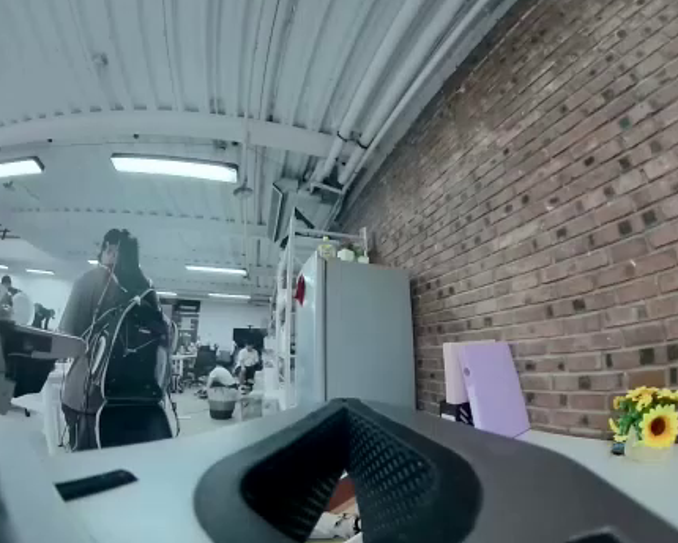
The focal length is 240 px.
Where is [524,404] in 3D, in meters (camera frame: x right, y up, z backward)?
(0.658, -0.465, -0.640)

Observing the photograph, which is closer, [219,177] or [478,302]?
[478,302]

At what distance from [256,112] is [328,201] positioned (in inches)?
45.46

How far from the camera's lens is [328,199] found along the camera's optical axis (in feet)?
8.493

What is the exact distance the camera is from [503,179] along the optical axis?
0.844 metres

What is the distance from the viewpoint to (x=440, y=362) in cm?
109.7

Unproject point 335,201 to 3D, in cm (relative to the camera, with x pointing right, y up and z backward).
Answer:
(-4.4, 77.0, -256.3)

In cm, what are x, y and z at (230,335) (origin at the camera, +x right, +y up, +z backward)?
(-251.9, -146.5, -515.0)

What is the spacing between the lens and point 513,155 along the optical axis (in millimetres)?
795

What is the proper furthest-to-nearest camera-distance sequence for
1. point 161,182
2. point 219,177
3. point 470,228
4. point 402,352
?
point 161,182 → point 219,177 → point 402,352 → point 470,228

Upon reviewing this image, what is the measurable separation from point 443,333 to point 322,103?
197.7 centimetres

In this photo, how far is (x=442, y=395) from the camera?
1.046 metres

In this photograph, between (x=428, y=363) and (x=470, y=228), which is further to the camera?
(x=428, y=363)

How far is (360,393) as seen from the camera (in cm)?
104.5

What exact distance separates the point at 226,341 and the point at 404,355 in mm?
5036

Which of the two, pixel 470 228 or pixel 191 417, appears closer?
pixel 470 228

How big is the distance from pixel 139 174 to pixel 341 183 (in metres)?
2.637

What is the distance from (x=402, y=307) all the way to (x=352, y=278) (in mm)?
329

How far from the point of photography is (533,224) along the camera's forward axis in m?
0.716

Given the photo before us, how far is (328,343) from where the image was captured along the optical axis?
106.4 centimetres

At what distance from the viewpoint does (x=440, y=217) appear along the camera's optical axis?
4.013 feet

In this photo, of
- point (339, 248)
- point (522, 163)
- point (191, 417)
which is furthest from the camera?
point (191, 417)

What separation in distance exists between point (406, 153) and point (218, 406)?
403.0cm
